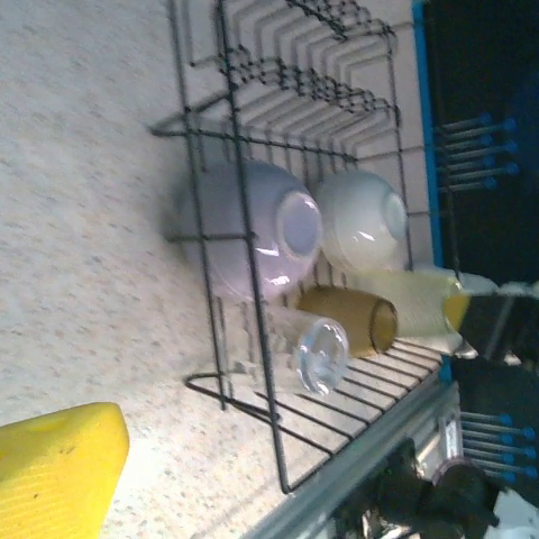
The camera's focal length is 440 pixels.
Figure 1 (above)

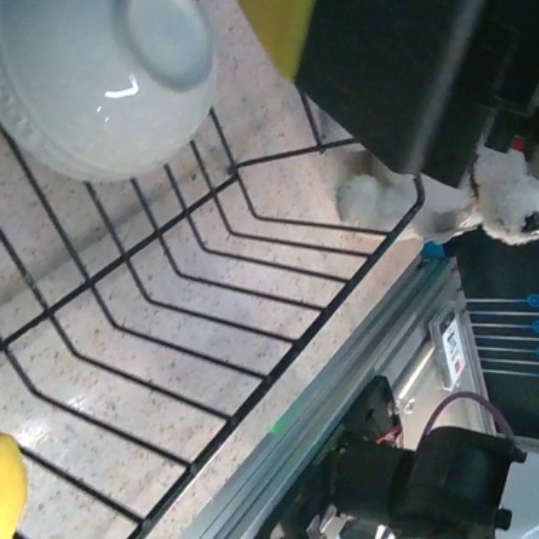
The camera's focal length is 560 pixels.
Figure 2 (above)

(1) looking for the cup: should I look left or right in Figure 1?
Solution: right
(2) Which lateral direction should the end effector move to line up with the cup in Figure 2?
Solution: left
